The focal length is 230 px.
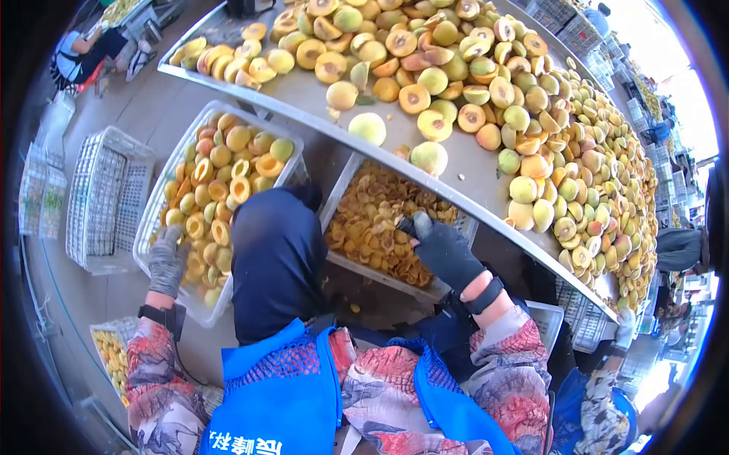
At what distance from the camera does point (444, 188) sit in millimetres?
353

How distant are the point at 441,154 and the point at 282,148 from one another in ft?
1.146

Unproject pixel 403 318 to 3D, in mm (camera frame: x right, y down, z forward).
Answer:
(117, 337, 731)

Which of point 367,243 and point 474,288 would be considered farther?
point 367,243

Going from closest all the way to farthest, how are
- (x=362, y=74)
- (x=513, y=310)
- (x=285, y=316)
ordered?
(x=513, y=310)
(x=285, y=316)
(x=362, y=74)

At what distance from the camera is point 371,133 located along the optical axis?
372 mm

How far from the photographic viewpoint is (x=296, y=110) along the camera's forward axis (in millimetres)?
342

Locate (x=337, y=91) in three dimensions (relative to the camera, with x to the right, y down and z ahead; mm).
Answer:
(-56, -233, 380)

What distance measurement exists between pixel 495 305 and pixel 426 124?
0.318 meters

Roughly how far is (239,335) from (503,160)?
0.623m

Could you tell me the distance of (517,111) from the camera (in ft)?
1.159

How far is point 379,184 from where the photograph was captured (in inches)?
24.31

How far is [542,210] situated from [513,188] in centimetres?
7.8

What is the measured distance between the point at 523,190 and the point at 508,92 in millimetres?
205

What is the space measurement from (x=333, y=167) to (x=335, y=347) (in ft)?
2.118

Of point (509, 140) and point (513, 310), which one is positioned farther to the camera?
point (509, 140)

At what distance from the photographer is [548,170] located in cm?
38.3

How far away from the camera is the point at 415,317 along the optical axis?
2.444 ft

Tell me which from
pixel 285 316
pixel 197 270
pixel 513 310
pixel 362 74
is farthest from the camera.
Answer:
pixel 197 270

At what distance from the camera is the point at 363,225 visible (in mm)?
543

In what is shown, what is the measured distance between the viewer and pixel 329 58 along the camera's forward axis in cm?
36.9

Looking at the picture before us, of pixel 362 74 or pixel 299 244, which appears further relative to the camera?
pixel 362 74

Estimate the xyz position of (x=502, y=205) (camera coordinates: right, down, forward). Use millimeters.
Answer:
(274, -27, 422)
